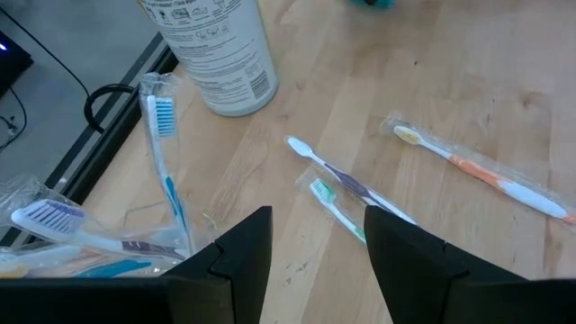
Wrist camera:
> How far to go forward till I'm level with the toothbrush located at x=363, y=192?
17.9 centimeters
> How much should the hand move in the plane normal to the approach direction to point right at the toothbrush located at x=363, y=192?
Right: 6.5 centimeters, then down: 7.5 centimeters
